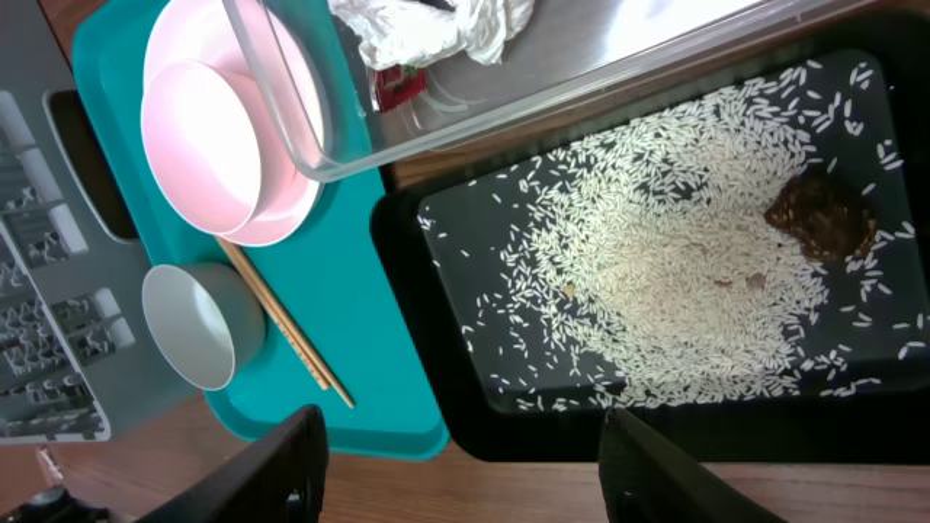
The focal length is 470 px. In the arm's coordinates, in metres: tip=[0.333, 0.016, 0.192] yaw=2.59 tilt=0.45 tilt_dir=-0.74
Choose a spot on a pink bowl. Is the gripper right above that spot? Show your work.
Pink bowl: pixel (221, 164)
Spot straight below the gripper: (614, 214)
Offset right in the image ~ -0.310 m
Offset up in the image ~ 0.006 m
Image right, in the arm's axes = (cos(yaw), sin(yaw)) = (cos(2.59), sin(2.59)) = (-0.852, 0.524)
Image up, in the arm's axes = (-sin(yaw), cos(yaw)) = (-0.524, -0.852)
Move = offset right * image right + offset up * image up = -0.310 * (-0.852, 0.524) + 0.006 * (-0.524, -0.852) = (0.261, -0.168) m
Target = tip + move = (0.333, 0.016) + (0.261, -0.168) = (0.594, -0.152) m
Length of the move = sqrt(0.261**2 + (-0.168)**2) = 0.310 m
Lined up (within 0.02 m)? 0.310 >= 0.02, so no
